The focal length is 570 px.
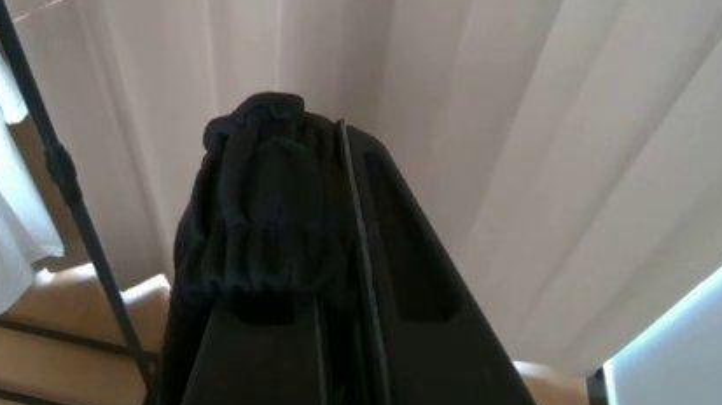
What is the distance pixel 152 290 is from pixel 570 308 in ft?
3.333

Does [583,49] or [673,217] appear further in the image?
[673,217]

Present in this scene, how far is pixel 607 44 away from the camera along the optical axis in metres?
0.731

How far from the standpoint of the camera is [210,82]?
2.899 ft

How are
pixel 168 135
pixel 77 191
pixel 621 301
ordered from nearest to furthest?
pixel 77 191 → pixel 168 135 → pixel 621 301

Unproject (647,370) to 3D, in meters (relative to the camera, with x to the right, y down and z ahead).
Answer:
(0.582, 0.344, 1.280)

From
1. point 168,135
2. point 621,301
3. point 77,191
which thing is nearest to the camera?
point 77,191

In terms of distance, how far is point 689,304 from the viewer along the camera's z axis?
3.809 ft

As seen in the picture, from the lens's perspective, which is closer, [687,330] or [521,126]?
[521,126]

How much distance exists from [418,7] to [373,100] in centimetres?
17.2

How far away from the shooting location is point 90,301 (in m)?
1.460

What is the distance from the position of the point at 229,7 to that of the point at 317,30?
128mm

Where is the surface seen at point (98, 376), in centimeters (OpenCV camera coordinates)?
(-64.2, 43.0, 134.7)

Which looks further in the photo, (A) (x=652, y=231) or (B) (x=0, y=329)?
(B) (x=0, y=329)

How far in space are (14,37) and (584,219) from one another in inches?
34.80

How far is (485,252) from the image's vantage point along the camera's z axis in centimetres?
112.4

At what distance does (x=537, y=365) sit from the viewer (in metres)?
1.467

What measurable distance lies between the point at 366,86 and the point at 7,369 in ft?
3.810

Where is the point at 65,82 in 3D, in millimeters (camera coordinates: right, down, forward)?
(-508, -206, 914)

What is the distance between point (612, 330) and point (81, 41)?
118.7 centimetres

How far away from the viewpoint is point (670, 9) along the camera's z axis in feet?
2.256

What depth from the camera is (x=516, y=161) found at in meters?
0.917

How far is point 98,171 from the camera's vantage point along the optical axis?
110.2 centimetres
